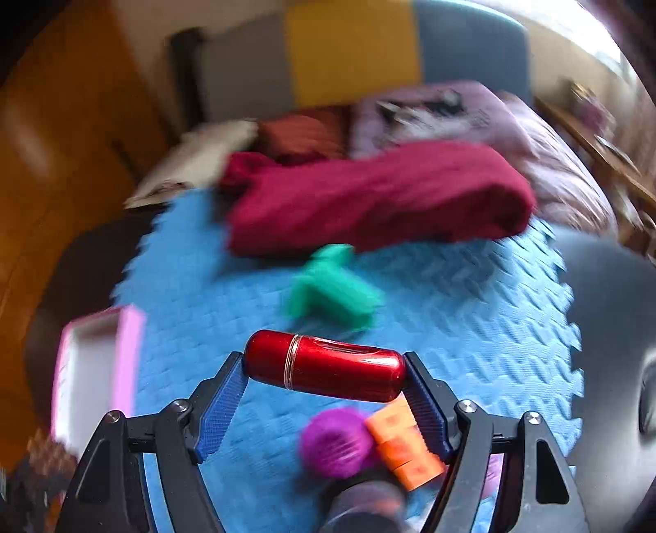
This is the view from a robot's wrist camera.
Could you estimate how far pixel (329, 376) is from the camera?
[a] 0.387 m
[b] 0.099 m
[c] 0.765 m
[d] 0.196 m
[b]

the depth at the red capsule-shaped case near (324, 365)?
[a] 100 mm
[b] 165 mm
[a]

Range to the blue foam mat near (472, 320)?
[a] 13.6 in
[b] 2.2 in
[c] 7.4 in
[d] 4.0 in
[c]

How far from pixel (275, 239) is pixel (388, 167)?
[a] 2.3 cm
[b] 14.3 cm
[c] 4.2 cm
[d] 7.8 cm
[b]

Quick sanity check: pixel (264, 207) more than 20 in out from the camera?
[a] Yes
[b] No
[b]

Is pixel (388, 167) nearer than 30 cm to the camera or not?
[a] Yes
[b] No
[a]

